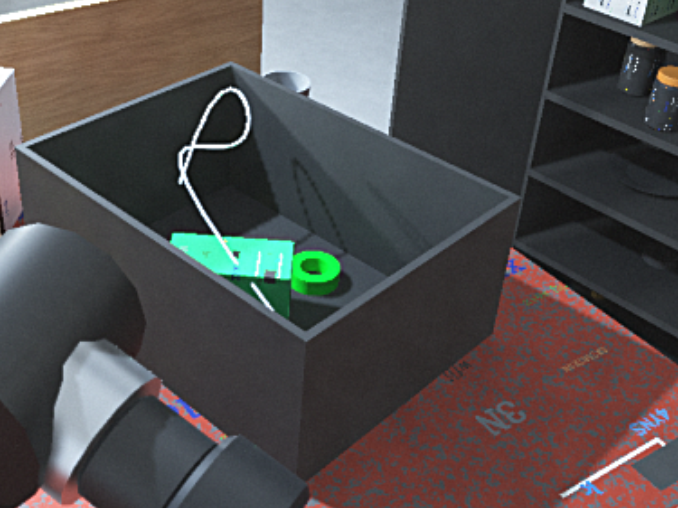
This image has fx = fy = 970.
Give me the depth of the spot at pixel [391, 241]. No need to be exact. Write numbers in words.
Answer: One hundred seven centimetres
In terms of depth, which comes first from the camera: the spot at pixel [306, 116] or the spot at pixel [291, 78]?
Answer: The spot at pixel [306, 116]
What's the distance to the spot at pixel [364, 161] from the camera position? No need to be exact. Write numbers in words.
Answer: One hundred five centimetres
Need to know if the spot at pixel [438, 291] is further from the camera than the spot at pixel [120, 158].
Answer: No
